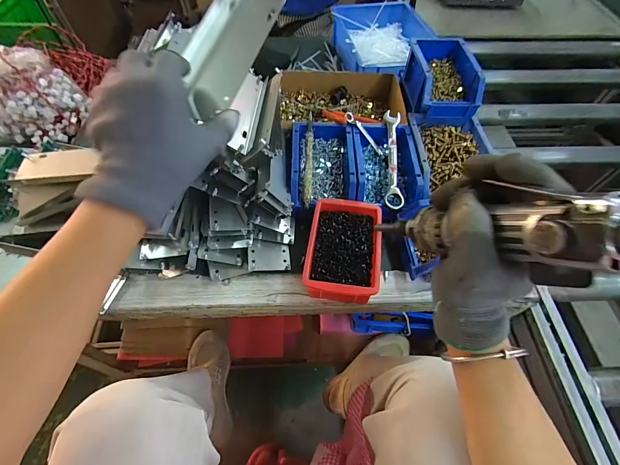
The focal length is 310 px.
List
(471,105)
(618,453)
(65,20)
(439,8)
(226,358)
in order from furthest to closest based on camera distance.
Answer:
(65,20) → (439,8) → (226,358) → (471,105) → (618,453)

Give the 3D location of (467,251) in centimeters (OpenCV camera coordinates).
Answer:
(9.9, 1.2, 19.4)

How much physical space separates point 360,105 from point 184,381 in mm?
621

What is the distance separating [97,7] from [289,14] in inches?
60.27

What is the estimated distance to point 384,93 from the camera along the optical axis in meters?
0.663

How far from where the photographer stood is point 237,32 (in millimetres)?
332

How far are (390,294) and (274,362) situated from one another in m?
0.420

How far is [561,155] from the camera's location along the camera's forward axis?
0.665 metres

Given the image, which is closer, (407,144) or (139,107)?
(139,107)

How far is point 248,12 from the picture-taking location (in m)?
0.338

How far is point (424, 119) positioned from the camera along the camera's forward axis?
1.793 ft

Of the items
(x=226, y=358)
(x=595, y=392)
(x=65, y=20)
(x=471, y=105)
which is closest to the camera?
(x=595, y=392)

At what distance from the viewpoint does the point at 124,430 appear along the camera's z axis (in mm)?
267

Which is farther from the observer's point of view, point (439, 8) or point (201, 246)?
point (439, 8)

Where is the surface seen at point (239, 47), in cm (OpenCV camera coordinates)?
(-7.5, -19.7, 32.7)

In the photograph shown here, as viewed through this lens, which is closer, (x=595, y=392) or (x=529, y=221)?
(x=529, y=221)

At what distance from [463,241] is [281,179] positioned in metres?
0.316

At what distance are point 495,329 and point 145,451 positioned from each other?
0.307m

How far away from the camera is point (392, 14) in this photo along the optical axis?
2.704 ft

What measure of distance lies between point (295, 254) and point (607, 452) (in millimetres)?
449

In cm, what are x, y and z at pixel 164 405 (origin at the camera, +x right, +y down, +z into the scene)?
(-14.3, 17.1, 30.4)

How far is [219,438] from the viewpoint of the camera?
60.8 cm

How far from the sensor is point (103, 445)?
0.260m
